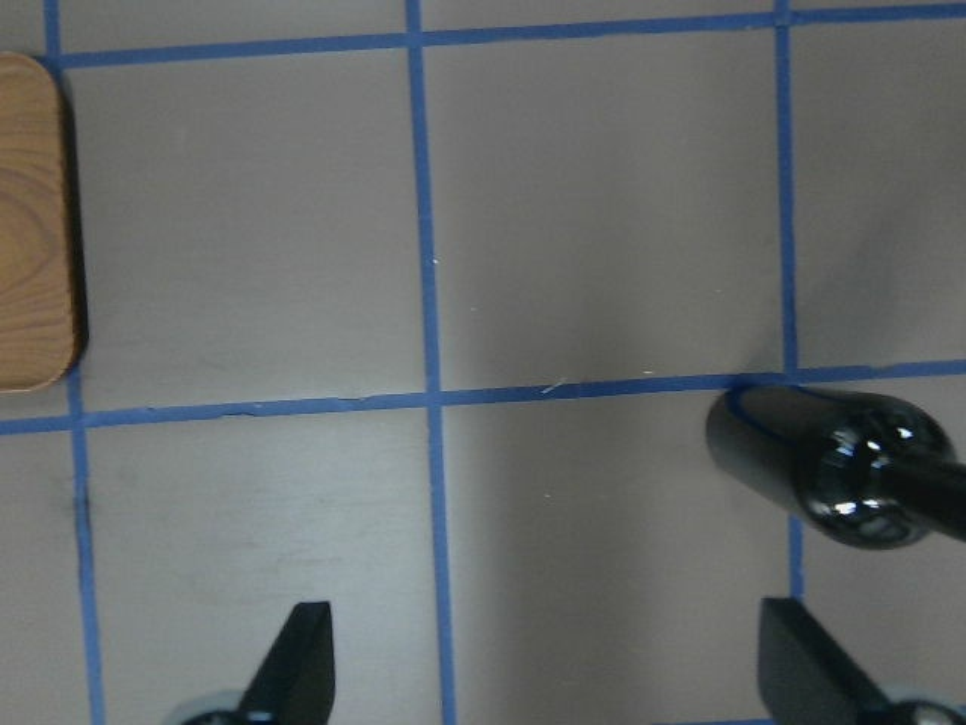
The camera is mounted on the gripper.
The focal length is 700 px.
**Question:** Is the bottle seen at (861,464) on the gripper's right or left side?
**Answer:** right

**Question:** Determine the axial distance between the fingertips and the bottle seen at (861,464). (in cm) Just the number.
**Answer:** 14.5

